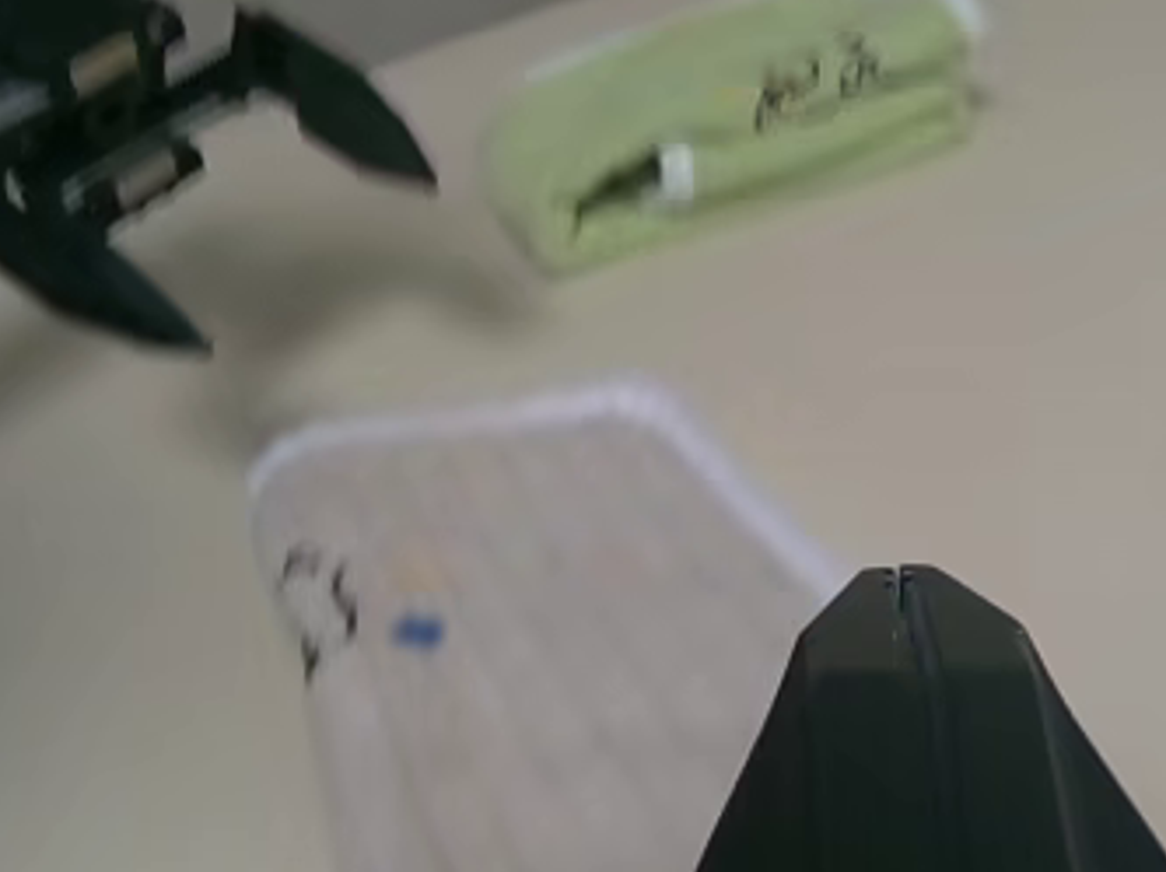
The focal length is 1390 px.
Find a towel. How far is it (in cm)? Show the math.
Pixel: (817, 82)
Opposite edges: (493, 187), (983, 30)
Apparent size = √((983 − 493)² + (187 − 30)²) = 515 px
True size ≈ 16.5 cm
Depth = focal length × true size / apparent size = 1390 × 16.5 / 515 = 44.5 cm
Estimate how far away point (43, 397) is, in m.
0.467
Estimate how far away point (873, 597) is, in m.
0.119
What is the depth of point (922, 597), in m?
0.117
